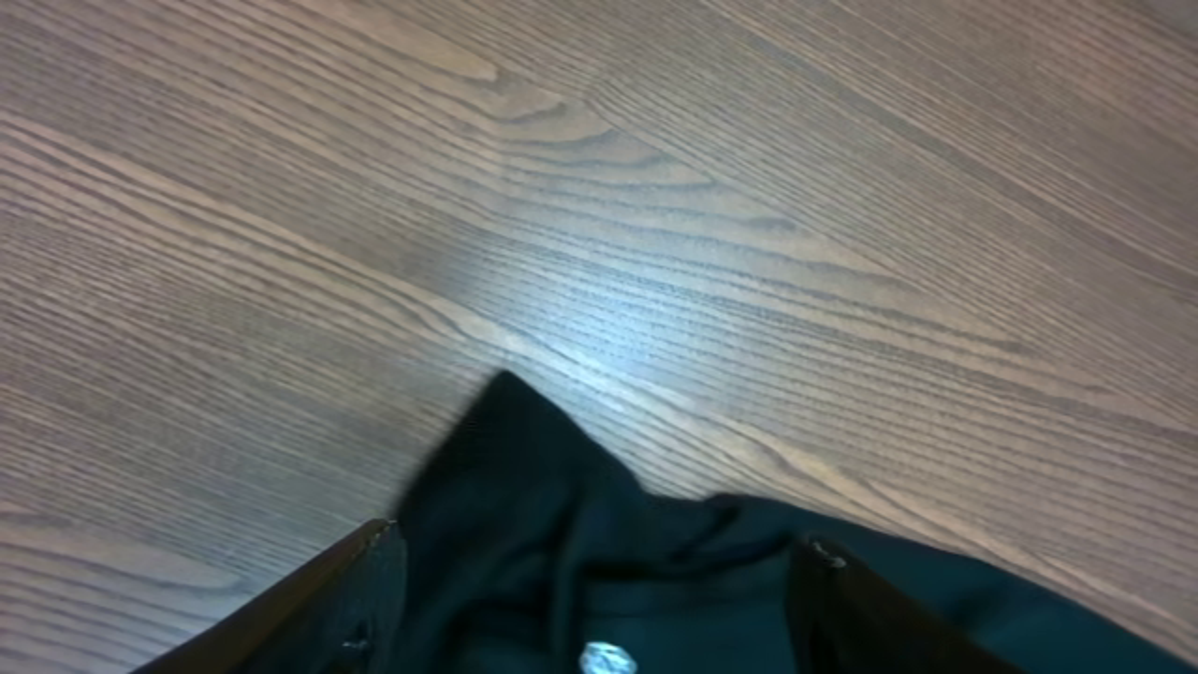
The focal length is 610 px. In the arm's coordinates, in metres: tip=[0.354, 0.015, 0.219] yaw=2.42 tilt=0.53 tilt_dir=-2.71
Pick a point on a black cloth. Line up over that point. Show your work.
Black cloth: pixel (564, 562)
Going straight down, the gripper lands at: (495, 413)
Error right in the image: about 0.035 m
Error up in the image: about -0.077 m
Image right, in the arm's axes = (cos(yaw), sin(yaw)) = (cos(2.42), sin(2.42)) = (-0.751, 0.661)
Image up, in the arm's axes = (-sin(yaw), cos(yaw)) = (-0.661, -0.751)
Move = error right * image right + error up * image up = 0.035 * (-0.751, 0.661) + (-0.077) * (-0.661, -0.751) = (0.025, 0.081) m
New position = tip + move = (0.354, 0.015) + (0.025, 0.081) = (0.379, 0.096) m
Length of the move = sqrt(0.025^2 + 0.081^2) = 0.085 m
Lined up before the move (within 0.02 m)? 0.085 >= 0.02, so no
